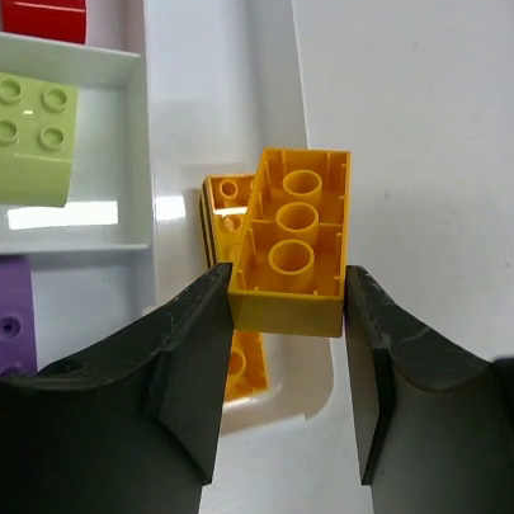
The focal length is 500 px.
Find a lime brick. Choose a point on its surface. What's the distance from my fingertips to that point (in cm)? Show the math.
Where the fingertips would meet: pixel (296, 275), depth ≈ 14.9 cm
Lime brick: pixel (29, 113), depth ≈ 18.9 cm
Ahead = object depth − fingertip depth = 18.9 − 14.9 = 4.0 cm
Right of the fingertips ≈ -10.4 cm
Down from the fingertips ≈ -5.8 cm
Distance = √(ahead² + right² + down²) = √(4.0² + (-10.4)² + (-5.8)²) = 12.6 cm
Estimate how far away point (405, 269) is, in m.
0.318
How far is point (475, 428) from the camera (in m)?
0.044
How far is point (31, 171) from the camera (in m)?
0.189
